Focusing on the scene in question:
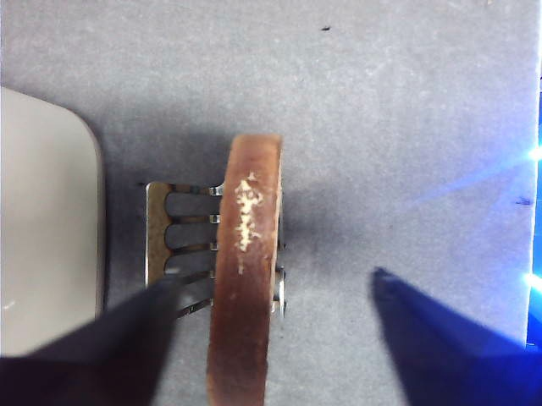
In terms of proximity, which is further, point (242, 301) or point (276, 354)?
point (276, 354)

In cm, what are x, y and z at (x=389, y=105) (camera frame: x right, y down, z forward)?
(7.0, -6.2, 24.1)

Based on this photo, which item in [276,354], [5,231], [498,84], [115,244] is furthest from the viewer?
[115,244]

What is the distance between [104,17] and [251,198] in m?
0.245

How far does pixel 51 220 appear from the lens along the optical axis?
0.217 metres

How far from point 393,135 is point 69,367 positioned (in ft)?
0.706

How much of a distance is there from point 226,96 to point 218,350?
19.2 centimetres

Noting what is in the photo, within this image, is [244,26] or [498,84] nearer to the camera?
[498,84]

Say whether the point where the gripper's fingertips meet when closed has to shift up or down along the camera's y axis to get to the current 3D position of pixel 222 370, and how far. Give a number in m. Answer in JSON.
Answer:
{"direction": "down", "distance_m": 0.022}

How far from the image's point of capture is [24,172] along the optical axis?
19.9 cm

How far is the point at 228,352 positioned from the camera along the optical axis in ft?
0.371

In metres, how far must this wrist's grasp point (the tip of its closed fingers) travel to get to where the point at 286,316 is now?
0.132

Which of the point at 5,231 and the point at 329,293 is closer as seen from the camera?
the point at 5,231

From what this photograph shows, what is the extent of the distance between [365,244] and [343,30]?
0.138 metres

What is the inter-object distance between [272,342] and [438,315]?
18.0 cm

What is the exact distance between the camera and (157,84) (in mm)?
275

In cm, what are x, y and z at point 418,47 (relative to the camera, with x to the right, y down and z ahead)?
(8.7, -9.6, 23.8)

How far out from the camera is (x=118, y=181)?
280 mm

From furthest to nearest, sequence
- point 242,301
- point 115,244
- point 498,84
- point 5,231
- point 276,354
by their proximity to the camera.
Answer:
point 115,244 > point 276,354 > point 498,84 > point 5,231 > point 242,301

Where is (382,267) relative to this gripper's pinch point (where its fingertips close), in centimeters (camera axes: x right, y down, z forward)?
(6.6, 1.4, 11.0)

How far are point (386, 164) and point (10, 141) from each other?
208 millimetres

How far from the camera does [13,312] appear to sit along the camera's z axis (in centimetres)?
19.3

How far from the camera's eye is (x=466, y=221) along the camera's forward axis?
23.3 centimetres

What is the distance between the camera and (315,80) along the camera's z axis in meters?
0.251

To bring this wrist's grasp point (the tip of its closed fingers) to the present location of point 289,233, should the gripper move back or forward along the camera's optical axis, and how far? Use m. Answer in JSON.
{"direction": "forward", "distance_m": 0.122}

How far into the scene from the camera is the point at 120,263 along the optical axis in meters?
0.280

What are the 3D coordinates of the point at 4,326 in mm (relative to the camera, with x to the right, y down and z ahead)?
(-133, 61, 188)
